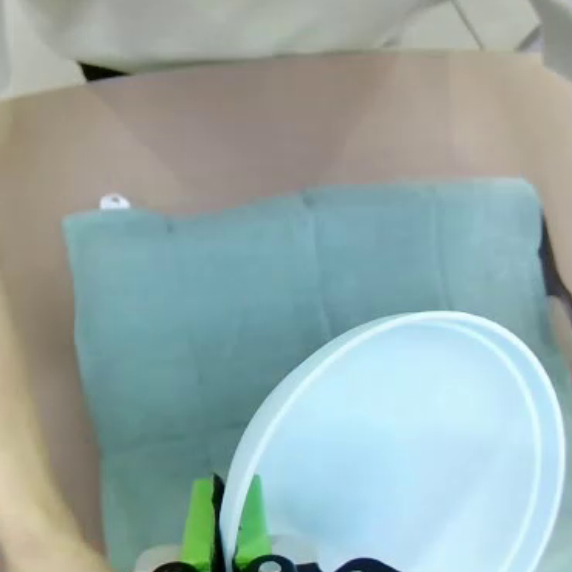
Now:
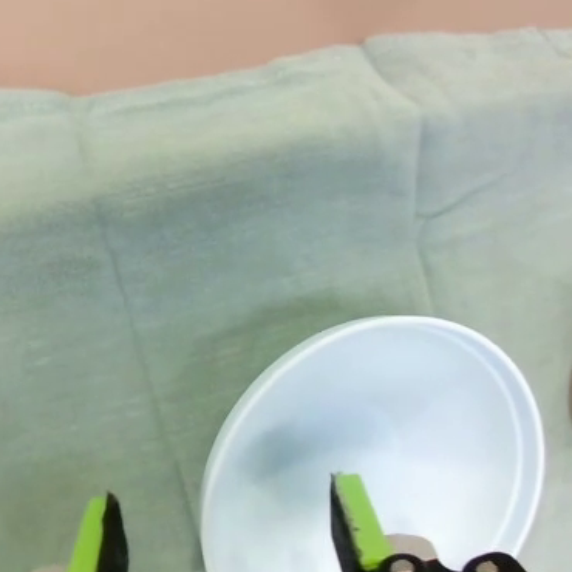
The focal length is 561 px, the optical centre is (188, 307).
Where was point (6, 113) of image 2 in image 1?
[135, 220]
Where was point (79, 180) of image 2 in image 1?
[162, 250]
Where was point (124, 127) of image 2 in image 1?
[183, 231]
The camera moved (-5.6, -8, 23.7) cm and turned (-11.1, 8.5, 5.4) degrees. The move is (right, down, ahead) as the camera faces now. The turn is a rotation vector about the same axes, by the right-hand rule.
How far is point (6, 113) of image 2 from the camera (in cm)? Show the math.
Same point in image 1: (135, 220)
Lens distortion: too large to triangulate
Depth by eye ≈ 17.1 cm
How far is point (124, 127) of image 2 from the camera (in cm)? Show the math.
Same point in image 1: (183, 231)
Lens distortion: too large to triangulate
Depth by eye ≈ 17.4 cm
